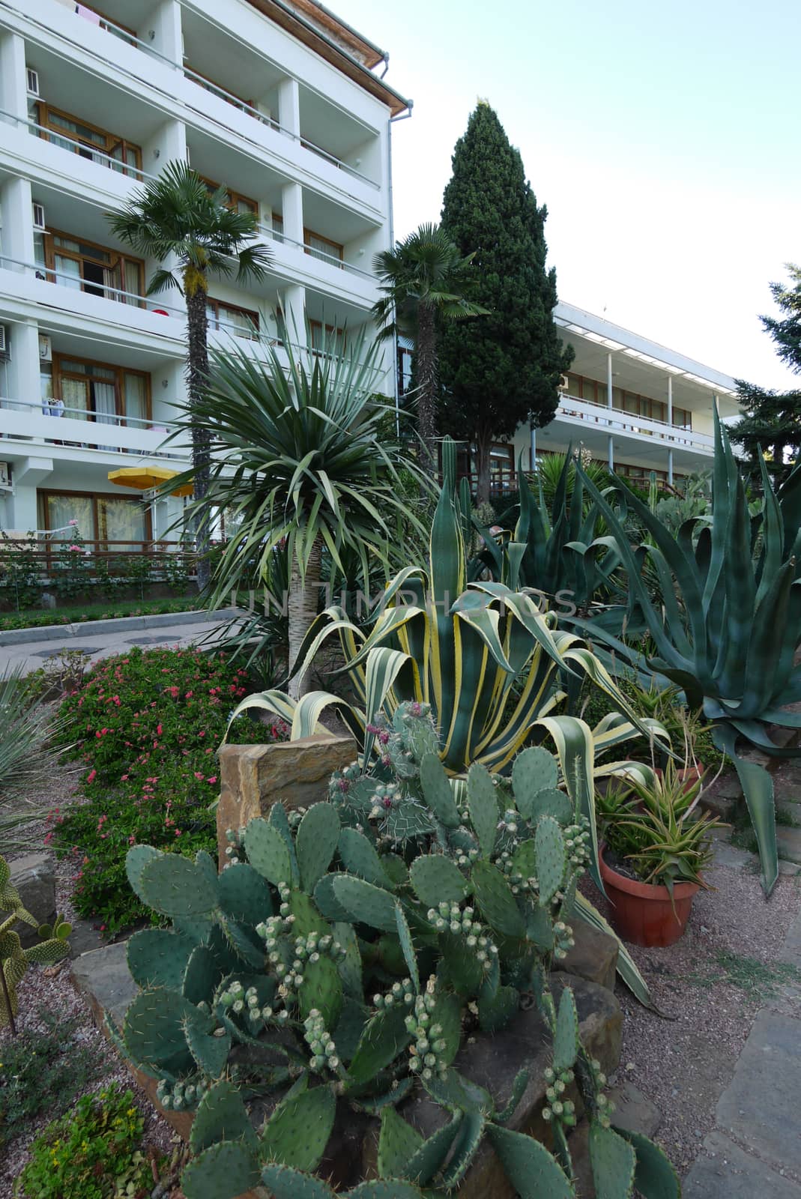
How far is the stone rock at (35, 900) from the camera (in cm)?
204.9
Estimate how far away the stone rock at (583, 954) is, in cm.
163.9
